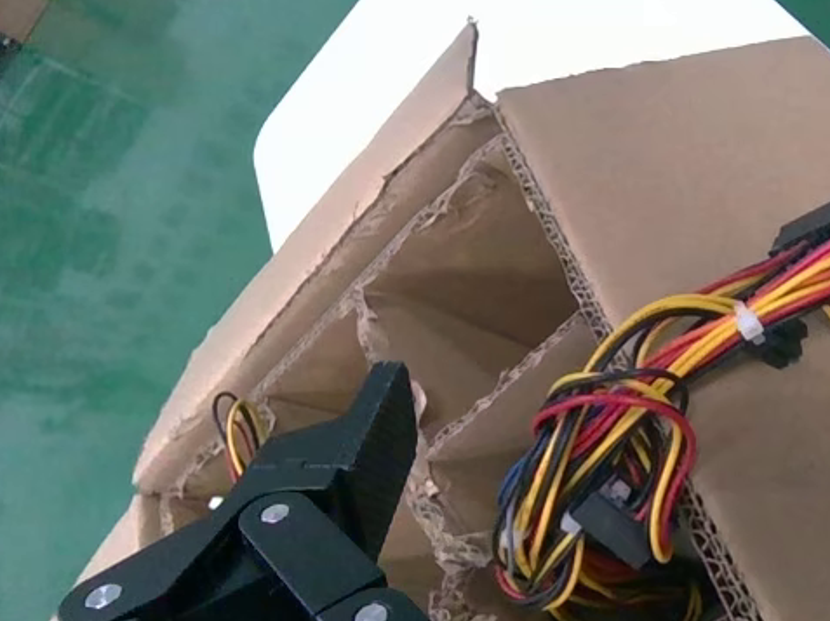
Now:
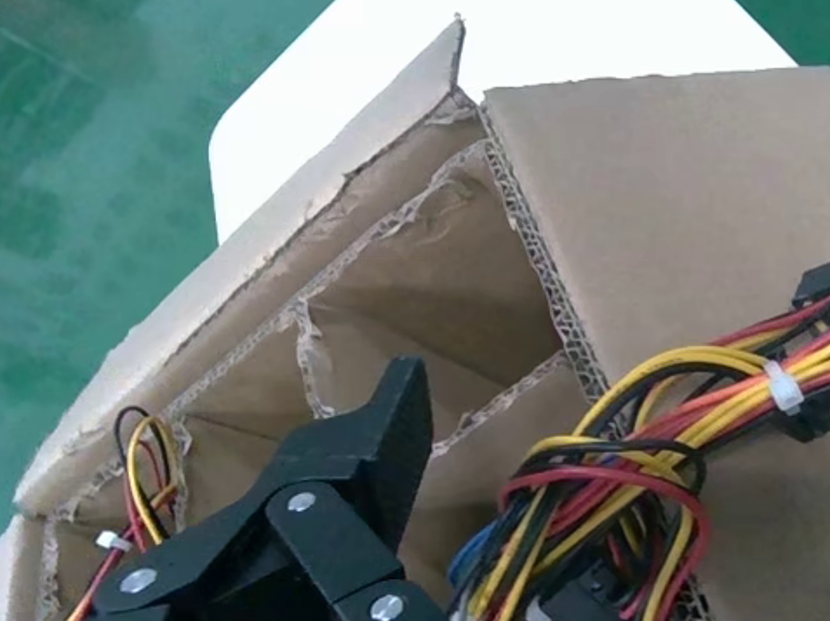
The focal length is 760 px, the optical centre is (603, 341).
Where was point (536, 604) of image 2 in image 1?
[568, 514]
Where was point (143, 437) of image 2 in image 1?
[236, 418]
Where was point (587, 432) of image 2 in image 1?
[595, 368]
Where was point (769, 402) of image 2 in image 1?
[738, 334]
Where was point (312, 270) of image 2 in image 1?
[363, 262]
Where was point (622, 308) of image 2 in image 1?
[624, 270]
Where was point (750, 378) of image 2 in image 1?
[723, 316]
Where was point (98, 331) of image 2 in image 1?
[165, 340]
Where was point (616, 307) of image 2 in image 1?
[619, 269]
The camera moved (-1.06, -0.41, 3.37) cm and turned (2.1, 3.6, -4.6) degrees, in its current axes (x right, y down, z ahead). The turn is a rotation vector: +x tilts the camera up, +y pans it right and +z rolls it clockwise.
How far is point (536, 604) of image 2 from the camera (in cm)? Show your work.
Match in image 1: (568, 514)
Lens distortion: small
Corrected for the turn = (568, 514) rotated by (-2.1, -3.6, 4.6) degrees = (504, 539)
Parallax in y = 539 − 604 = -65 px
Pixels from centre = 539 − 341 = 198 px
Depth = (focal length × move down − pixels from centre × move ahead) / parallax = (760 × (-0.41) − 198 × 3.37) / (-65) = (-311.6 − 667.26) / (-65) = -978.86 / (-65) = 15.1 cm
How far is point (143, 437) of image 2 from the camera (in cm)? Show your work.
Match in image 1: (236, 418)
Lens distortion: small
Corrected for the turn = (236, 418) rotated by (-2.1, -3.6, 4.6) degrees = (167, 416)
Parallax in x = 167 − 143 = 24 px
Pixels from centre = 167 − 603 = -436 px
Depth = (focal length × move right − pixels from centre × move ahead) / parallax = (760 × (-1.06) − (-436) × 3.37) / 24 = (-805.6 − (-1469.32)) / 24 = 663.72 / 24 = 27.7 cm
